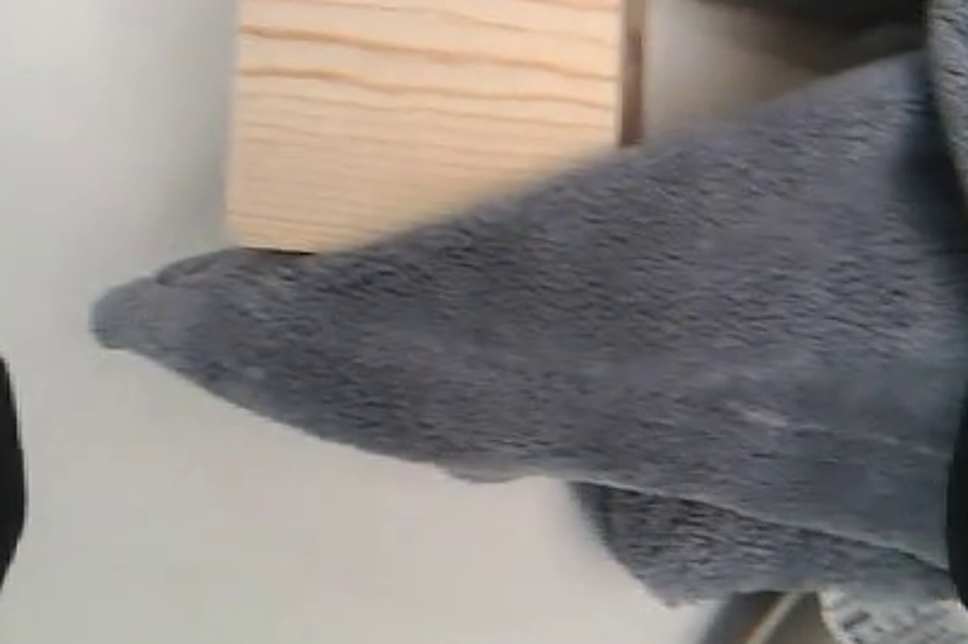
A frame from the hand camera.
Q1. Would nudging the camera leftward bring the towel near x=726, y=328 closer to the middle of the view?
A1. no

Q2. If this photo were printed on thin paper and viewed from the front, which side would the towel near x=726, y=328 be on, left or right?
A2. right

